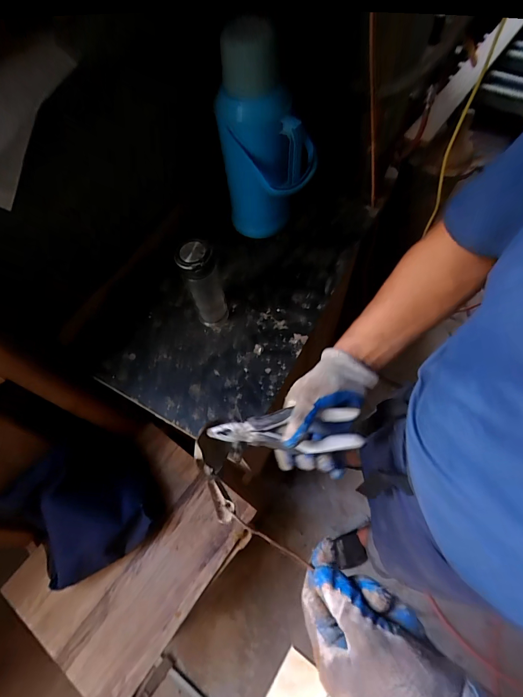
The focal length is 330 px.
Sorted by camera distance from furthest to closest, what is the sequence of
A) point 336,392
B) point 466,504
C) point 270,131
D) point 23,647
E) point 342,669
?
point 23,647
point 270,131
point 336,392
point 466,504
point 342,669

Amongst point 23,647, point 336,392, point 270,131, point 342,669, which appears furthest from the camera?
point 23,647

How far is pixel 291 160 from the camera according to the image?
655mm

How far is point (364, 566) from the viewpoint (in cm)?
112.7

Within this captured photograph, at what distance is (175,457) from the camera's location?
0.909m

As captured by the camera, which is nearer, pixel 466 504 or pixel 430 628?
pixel 466 504

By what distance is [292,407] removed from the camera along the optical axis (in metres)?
0.435

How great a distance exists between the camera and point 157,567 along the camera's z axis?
2.618ft

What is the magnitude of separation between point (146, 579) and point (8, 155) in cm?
88.8

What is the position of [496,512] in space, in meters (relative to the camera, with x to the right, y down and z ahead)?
(0.181, 0.126, 0.257)

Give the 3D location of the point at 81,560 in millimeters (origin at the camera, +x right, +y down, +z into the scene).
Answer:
(-391, 460, 725)

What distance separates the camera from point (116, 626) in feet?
2.448

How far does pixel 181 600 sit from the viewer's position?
2.515 feet

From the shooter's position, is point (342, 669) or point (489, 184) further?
point (489, 184)

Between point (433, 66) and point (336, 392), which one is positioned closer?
point (336, 392)

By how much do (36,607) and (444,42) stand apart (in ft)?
4.590

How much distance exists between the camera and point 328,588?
28.6cm

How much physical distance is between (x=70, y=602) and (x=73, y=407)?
470 mm

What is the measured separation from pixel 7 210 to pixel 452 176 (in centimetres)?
105.5

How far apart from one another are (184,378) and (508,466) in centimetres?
55.8

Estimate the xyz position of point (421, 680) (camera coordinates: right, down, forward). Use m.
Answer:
(0.111, 0.229, 0.231)

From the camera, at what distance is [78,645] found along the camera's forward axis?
73.3cm

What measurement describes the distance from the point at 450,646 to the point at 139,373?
4.123ft
